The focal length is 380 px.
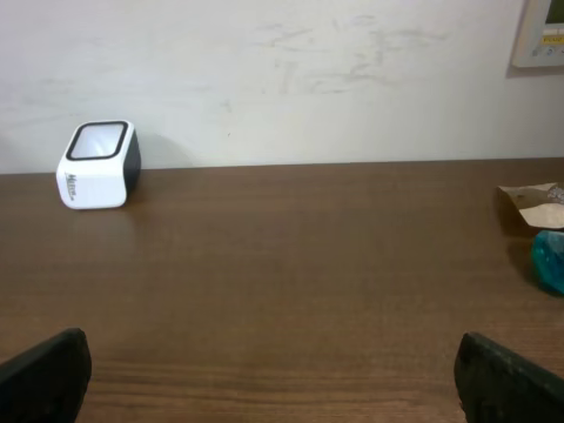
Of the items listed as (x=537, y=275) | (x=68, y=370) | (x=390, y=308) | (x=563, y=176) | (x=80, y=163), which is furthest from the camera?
(x=563, y=176)

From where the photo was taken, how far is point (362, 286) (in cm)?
36.7

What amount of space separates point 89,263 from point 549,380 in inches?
16.85

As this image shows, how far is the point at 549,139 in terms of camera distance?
0.615m

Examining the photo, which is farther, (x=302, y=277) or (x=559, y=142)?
(x=559, y=142)

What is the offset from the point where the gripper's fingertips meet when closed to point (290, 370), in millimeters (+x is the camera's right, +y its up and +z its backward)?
(9, -85, -192)

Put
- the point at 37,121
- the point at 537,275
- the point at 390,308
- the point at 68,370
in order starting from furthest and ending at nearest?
1. the point at 37,121
2. the point at 537,275
3. the point at 390,308
4. the point at 68,370

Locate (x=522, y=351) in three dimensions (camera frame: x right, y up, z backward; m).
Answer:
(0.185, -0.108, -0.296)

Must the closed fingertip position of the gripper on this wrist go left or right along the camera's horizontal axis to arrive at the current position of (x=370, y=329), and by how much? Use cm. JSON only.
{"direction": "right", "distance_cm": 7.7}

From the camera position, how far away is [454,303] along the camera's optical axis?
0.343m

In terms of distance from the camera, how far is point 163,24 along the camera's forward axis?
0.530m

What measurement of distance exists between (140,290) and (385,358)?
233 mm

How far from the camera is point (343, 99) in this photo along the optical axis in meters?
0.583

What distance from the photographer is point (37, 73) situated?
56.3 cm

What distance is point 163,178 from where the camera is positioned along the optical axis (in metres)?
0.600

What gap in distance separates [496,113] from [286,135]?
0.327 metres

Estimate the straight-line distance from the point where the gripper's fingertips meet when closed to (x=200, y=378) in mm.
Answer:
216

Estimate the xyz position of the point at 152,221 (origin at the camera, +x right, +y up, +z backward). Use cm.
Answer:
(-16.6, -1.3, -48.4)

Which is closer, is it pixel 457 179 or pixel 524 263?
pixel 524 263

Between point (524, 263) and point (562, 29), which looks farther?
point (562, 29)

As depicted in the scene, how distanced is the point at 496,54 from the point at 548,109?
12.9 centimetres

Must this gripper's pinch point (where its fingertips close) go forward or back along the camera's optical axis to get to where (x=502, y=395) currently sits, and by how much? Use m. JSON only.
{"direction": "back", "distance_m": 0.017}

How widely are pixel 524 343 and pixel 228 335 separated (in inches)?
9.30

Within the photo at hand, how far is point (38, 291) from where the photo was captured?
1.218 feet

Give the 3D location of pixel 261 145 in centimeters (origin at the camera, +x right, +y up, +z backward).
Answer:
(-3.4, 10.8, -62.1)

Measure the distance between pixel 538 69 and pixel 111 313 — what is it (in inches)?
25.46

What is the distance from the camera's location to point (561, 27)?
524 mm
